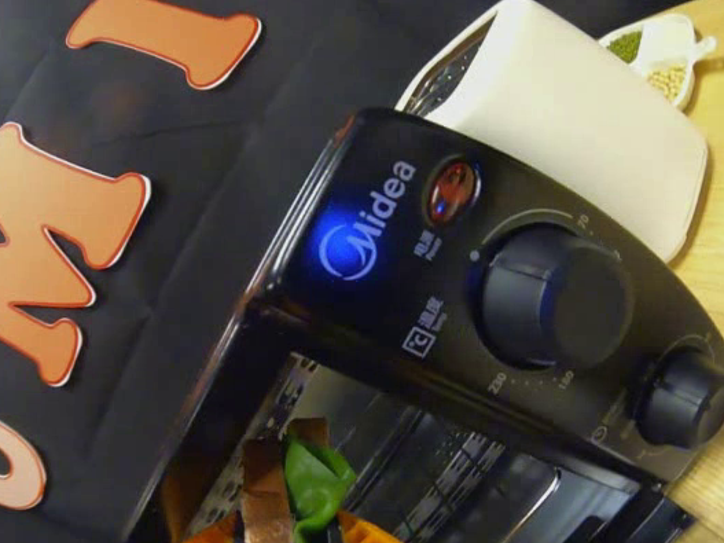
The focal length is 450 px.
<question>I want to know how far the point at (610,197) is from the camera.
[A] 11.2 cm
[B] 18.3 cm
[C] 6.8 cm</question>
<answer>[B] 18.3 cm</answer>
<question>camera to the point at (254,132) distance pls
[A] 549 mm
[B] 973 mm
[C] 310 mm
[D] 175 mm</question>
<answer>[A] 549 mm</answer>
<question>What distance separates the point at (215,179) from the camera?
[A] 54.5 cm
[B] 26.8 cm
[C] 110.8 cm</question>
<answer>[A] 54.5 cm</answer>
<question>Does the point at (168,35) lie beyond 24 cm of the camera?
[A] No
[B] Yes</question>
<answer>[B] Yes</answer>
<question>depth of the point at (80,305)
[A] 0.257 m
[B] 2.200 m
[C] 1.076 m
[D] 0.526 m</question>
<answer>[D] 0.526 m</answer>
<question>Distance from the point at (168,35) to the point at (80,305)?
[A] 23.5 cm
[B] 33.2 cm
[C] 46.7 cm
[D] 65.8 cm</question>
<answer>[C] 46.7 cm</answer>
